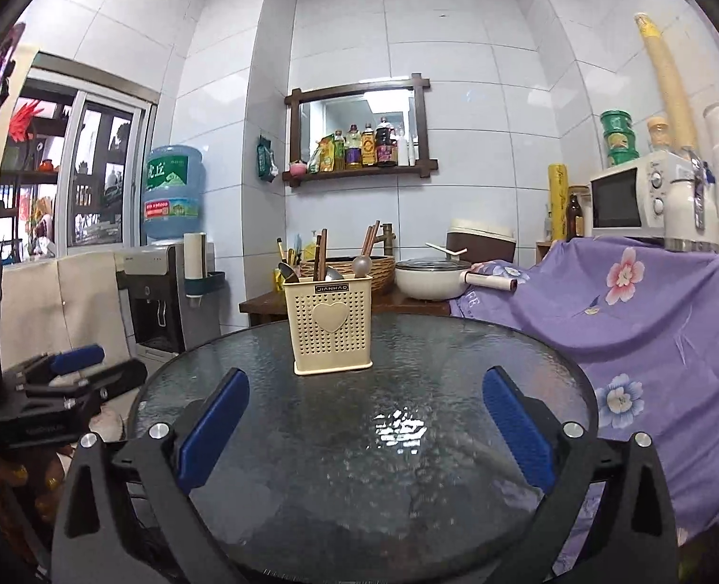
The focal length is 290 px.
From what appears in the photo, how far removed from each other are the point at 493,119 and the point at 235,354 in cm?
151.6

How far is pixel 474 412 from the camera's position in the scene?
1.086 feet

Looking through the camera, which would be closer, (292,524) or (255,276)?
(292,524)

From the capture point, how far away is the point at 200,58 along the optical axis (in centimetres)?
101.8

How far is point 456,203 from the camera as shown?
131.2 cm

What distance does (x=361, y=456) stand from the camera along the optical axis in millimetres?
270

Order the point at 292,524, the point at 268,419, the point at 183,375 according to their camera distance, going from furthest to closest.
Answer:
1. the point at 183,375
2. the point at 268,419
3. the point at 292,524

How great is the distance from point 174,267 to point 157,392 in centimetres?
69.1

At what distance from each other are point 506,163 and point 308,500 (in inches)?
59.71

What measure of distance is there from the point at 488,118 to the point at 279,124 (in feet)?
3.608

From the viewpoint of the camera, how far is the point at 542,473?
63 millimetres

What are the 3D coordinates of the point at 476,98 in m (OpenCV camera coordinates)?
(0.606, -1.002, 1.178)

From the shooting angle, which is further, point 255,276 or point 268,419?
point 255,276

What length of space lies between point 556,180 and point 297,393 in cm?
131.5

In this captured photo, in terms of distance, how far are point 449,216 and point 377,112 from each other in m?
0.666

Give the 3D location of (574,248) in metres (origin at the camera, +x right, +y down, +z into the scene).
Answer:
(0.798, -0.157, 0.861)

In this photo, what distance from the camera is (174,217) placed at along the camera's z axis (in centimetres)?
95.3

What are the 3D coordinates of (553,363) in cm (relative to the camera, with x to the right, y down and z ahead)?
(34.5, 13.0, 42.7)

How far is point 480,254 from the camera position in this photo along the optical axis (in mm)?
1091

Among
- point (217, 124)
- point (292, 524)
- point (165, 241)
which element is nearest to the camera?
point (292, 524)

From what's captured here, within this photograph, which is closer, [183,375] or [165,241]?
[183,375]

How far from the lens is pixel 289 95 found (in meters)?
1.341

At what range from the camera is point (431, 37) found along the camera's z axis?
1139 millimetres
